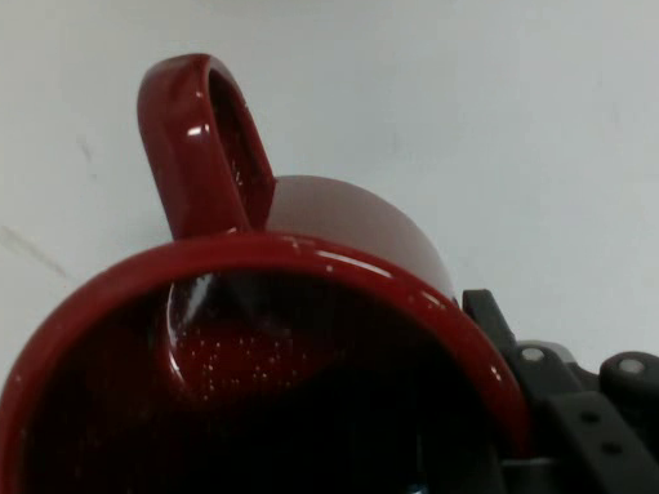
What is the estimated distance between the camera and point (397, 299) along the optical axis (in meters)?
0.127

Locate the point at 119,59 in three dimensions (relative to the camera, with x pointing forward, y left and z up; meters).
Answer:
(0.336, 0.090, 0.080)

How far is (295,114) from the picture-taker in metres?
0.315

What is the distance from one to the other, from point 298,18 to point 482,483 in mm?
252

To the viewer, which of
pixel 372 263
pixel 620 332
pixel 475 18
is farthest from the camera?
pixel 475 18

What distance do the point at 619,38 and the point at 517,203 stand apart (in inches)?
2.87

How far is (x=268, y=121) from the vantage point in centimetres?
31.6

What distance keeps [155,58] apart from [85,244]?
8.3cm

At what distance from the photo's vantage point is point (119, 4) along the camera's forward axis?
341 mm

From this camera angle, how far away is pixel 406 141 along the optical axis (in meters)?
0.303

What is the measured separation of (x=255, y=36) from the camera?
324 mm

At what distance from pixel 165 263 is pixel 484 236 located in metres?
0.184

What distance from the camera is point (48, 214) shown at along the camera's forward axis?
1.080 feet

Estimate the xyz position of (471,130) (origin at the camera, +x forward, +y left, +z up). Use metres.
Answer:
(0.299, -0.054, 0.045)

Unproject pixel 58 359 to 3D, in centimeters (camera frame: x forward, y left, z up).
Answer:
(13.3, 4.6, -1.9)

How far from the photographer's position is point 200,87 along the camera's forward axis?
0.152 metres

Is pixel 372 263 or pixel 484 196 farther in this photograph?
pixel 484 196

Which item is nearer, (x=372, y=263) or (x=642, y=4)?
(x=372, y=263)

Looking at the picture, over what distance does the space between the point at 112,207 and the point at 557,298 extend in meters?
0.180

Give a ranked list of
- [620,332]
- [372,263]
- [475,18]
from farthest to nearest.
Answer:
[475,18] > [620,332] > [372,263]

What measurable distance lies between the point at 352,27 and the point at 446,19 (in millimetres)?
38

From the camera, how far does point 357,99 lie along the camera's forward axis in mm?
310

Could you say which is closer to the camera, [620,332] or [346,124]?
[620,332]
